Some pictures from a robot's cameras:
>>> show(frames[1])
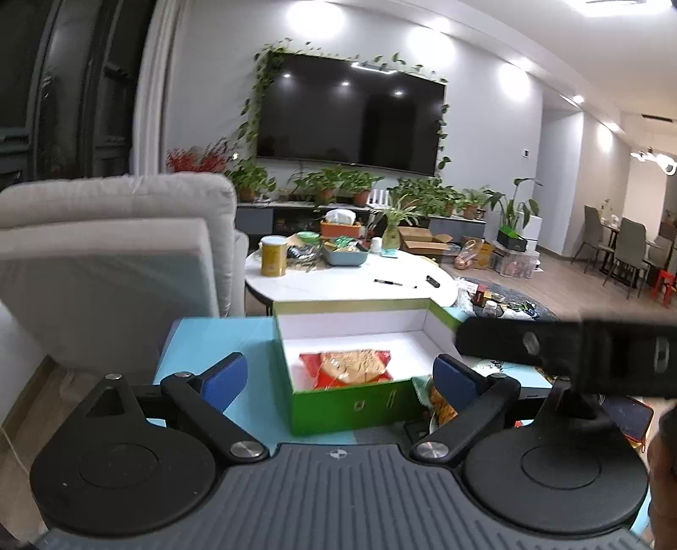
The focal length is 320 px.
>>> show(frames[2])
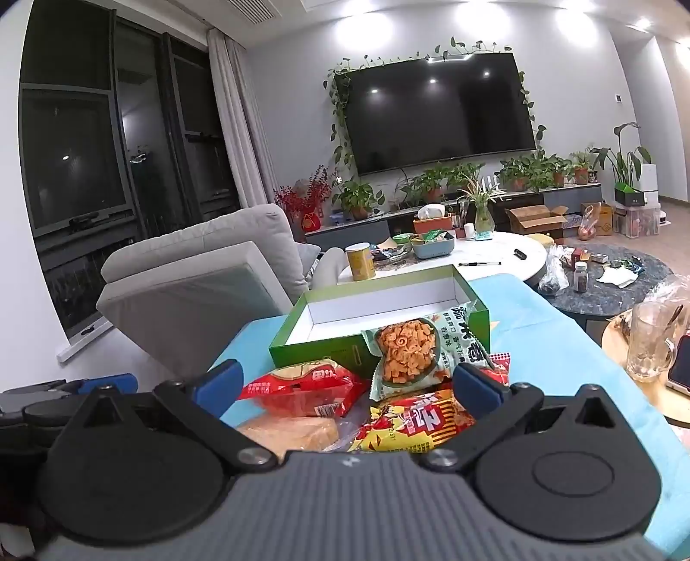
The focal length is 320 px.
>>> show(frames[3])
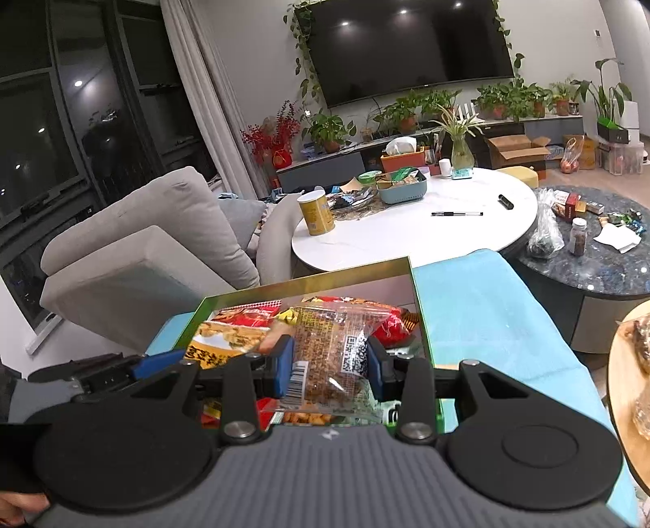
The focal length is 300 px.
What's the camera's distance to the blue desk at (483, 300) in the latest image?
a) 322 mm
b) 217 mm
a
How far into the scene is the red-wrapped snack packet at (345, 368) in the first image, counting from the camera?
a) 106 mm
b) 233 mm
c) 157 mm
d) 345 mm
d
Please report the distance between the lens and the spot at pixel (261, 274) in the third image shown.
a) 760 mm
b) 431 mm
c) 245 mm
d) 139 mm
a
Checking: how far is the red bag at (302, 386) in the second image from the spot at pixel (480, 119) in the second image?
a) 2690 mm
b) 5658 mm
a
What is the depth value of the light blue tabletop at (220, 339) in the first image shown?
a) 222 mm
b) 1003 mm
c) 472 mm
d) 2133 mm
c
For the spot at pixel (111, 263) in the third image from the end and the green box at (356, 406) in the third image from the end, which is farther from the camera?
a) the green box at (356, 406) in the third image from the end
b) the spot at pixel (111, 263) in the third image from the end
b
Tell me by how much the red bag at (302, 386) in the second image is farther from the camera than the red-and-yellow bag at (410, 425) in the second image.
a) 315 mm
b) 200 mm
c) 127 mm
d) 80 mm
d
